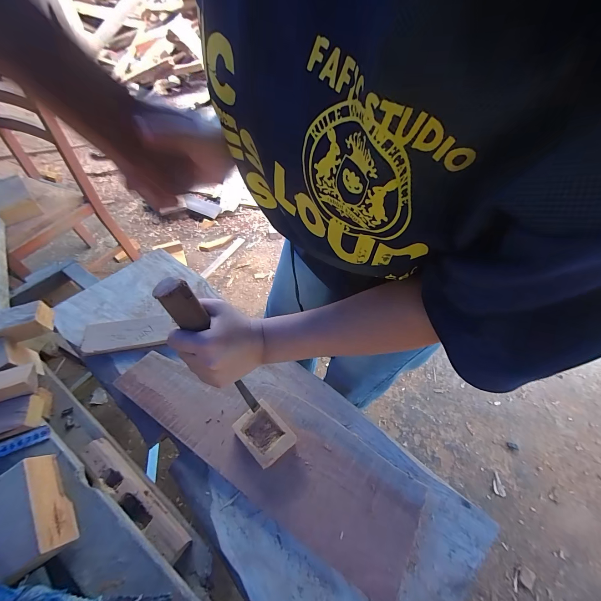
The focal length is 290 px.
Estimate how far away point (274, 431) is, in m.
0.426
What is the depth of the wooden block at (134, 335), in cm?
57.3
